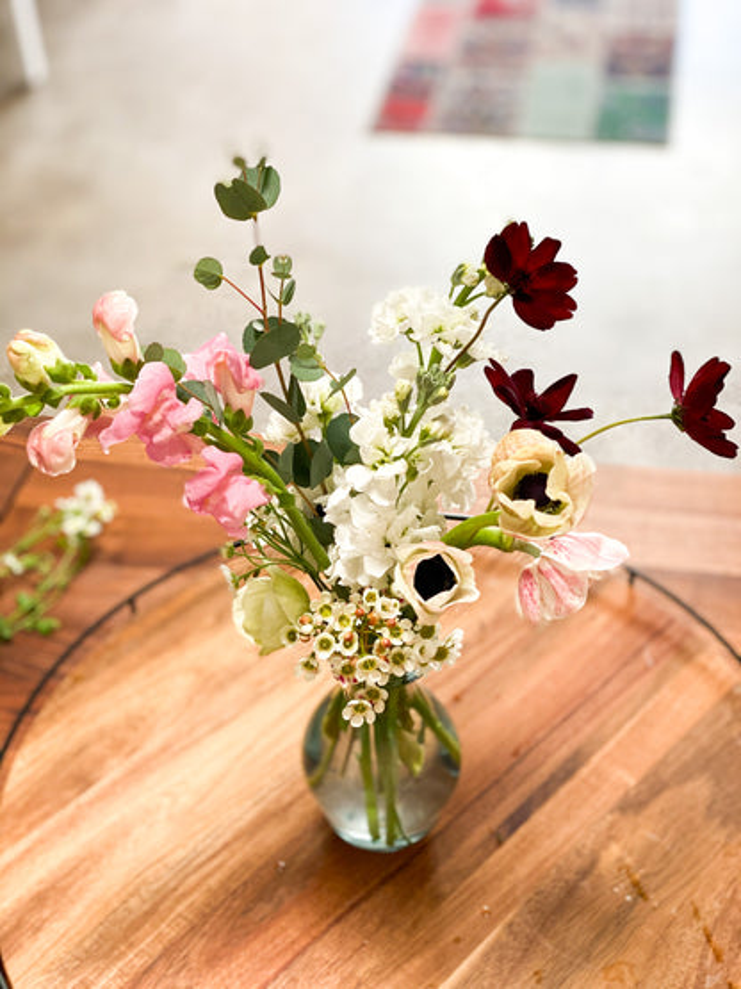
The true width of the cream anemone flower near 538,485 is 2.2 in.
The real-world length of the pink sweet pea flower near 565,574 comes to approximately 2.3 in.
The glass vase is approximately 4.1 in in width.
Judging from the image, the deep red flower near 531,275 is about 2.0 in long.
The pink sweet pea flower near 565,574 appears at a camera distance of 37.8 in.
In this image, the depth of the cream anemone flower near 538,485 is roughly 37.4 in.
